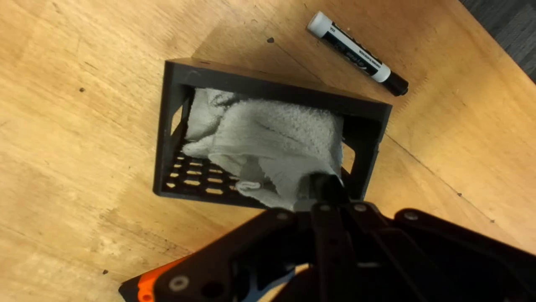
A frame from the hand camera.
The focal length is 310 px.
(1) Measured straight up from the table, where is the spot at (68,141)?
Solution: 0.0 inches.
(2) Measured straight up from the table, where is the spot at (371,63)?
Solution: 0.7 inches.
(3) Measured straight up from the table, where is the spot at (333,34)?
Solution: 0.7 inches.
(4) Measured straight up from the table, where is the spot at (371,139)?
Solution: 5.1 inches.
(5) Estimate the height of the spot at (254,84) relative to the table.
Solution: 5.3 inches.
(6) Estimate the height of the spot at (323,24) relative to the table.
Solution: 0.7 inches.
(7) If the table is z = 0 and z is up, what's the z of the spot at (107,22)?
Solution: 0.0 inches.
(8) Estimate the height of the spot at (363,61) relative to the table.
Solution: 0.7 inches.
